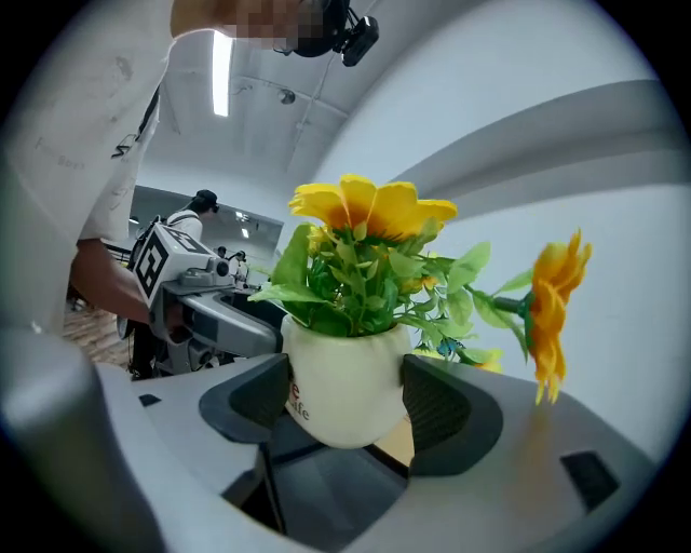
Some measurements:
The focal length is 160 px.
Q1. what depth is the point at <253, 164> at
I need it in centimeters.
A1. 258.5 centimeters from the camera.

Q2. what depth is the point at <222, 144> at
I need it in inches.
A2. Close to 85.1 inches.

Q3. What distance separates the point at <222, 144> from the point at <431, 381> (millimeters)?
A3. Looks like 4010 millimeters.

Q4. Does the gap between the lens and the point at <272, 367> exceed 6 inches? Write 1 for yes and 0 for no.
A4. 0

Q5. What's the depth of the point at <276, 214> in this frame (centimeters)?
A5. That's 278.9 centimeters.

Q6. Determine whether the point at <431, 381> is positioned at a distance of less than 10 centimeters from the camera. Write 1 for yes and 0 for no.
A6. 1

